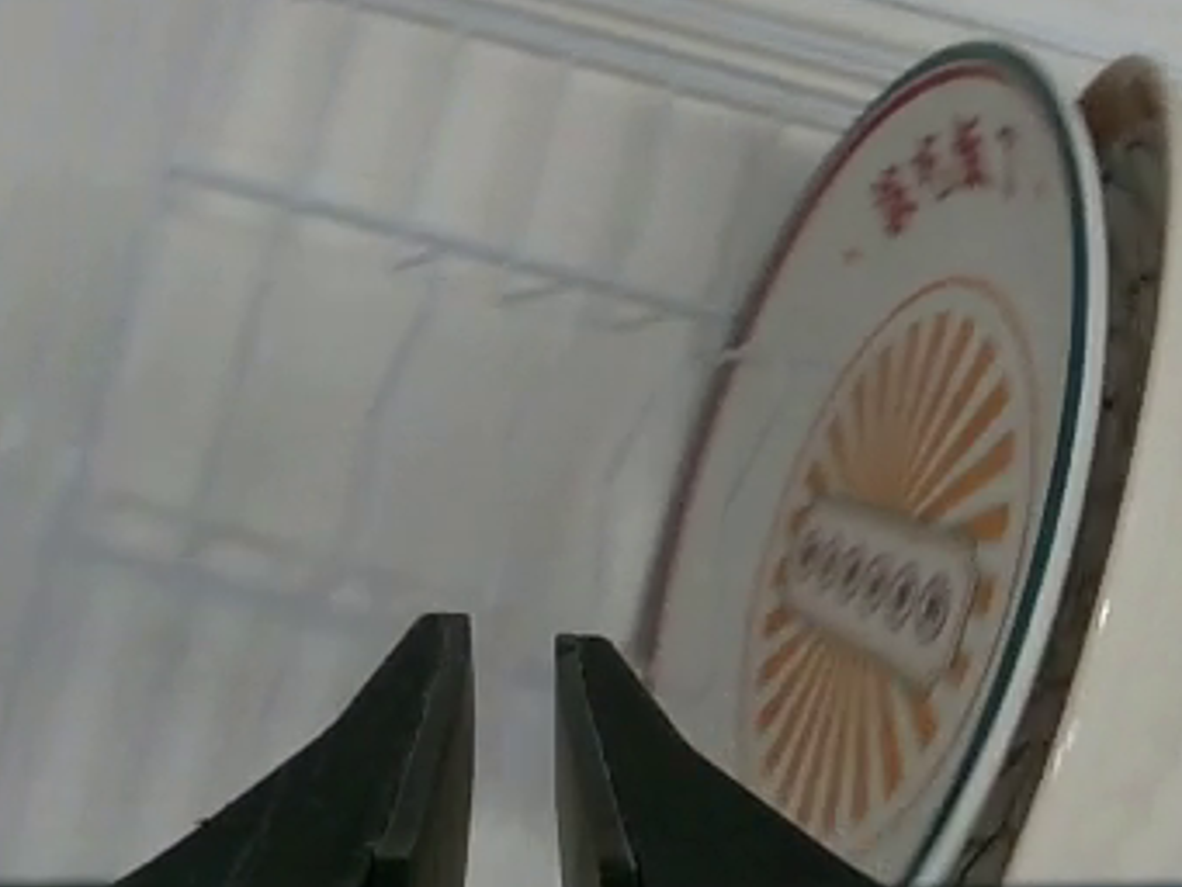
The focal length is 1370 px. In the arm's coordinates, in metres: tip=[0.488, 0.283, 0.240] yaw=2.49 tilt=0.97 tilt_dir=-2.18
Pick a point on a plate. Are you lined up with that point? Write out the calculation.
Plate: at (875, 507)
Spot straight below the gripper: (565, 634)
Error right in the picture ≈ 0.060 m
Error up in the picture ≈ 0.025 m
Picture right, in the arm's axes = (cos(yaw), sin(yaw)) = (cos(2.49), sin(2.49)) = (-0.795, 0.606)
Picture up, in the arm's axes = (-sin(yaw), cos(yaw)) = (-0.606, -0.795)
Move = error right * picture right + error up * picture up = 0.060 * (-0.795, 0.606) + 0.025 * (-0.606, -0.795) = (-0.063, 0.016) m
New position = tip + move = (0.488, 0.283) + (-0.063, 0.016) = (0.425, 0.299) m
Distance to move = sqrt((-0.063)^2 + 0.016^2) = 0.065 m
Lined up (within 0.02 m)? 0.065 >= 0.02, so no
